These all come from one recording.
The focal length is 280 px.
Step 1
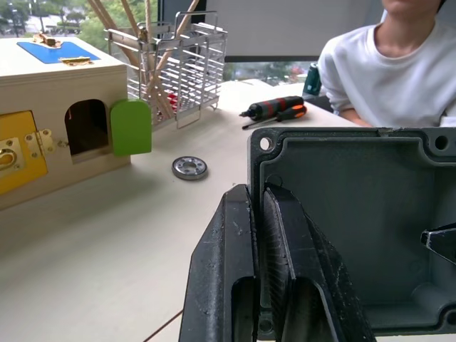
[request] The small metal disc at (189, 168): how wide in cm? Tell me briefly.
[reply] About 4.8 centimetres, judging by the image.
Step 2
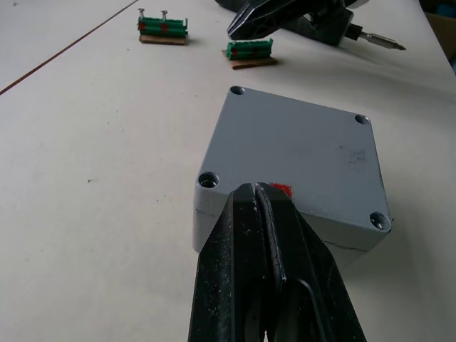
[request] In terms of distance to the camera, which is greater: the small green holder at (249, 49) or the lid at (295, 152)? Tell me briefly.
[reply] The small green holder is more distant.
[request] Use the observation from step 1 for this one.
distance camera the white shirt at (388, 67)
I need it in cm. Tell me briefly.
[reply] It's roughly 74.3 centimetres from the lens.
